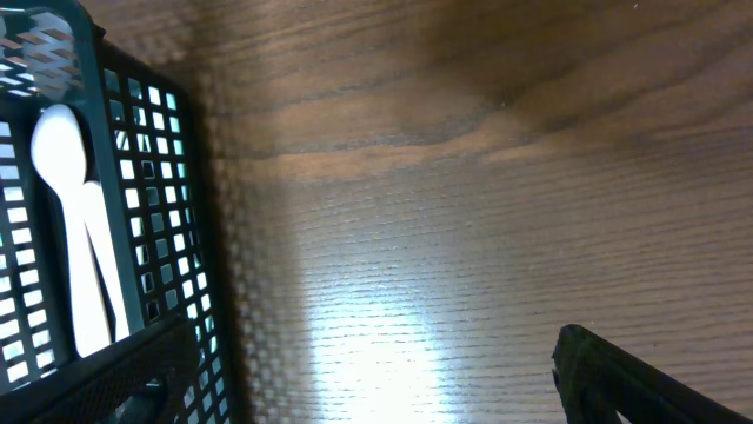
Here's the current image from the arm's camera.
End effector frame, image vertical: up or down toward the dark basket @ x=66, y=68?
Per the wrist feed, pointing the jaws at the dark basket @ x=66, y=68 needs a move up.
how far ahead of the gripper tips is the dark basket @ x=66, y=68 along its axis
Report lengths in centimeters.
The approach-axis offset between the TCP and the dark basket @ x=66, y=68 is 13.2 centimetres.
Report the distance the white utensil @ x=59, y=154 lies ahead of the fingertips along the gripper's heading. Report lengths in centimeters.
The approach depth from the fingertips to the white utensil @ x=59, y=154 is about 14.7 centimetres.
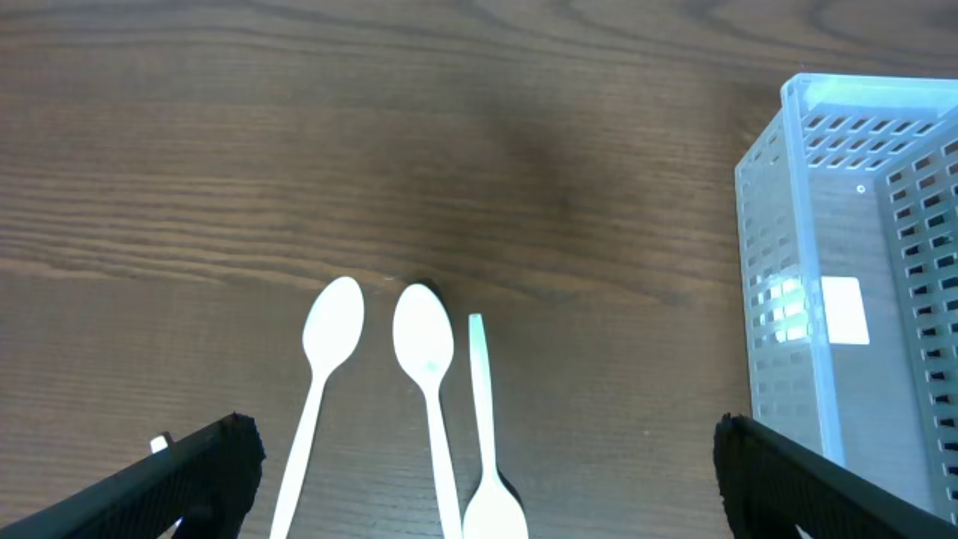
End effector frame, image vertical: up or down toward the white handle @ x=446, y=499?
Per the wrist feed, pointing the jaws at the white handle @ x=446, y=499 needs a move down.
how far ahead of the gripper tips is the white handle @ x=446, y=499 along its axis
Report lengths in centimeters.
The approach-axis offset between the TCP and the white handle @ x=446, y=499 is 13.2 centimetres.
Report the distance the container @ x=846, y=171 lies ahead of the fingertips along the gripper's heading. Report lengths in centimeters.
The approach depth from the fingertips to the container @ x=846, y=171 is about 27.1 centimetres.
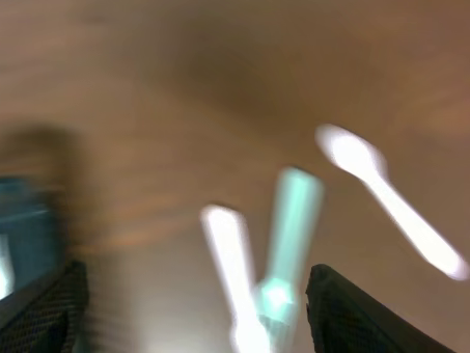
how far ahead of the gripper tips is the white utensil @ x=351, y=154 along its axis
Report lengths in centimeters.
The approach-axis offset between the TCP and the white utensil @ x=351, y=154 is 23.0 centimetres.
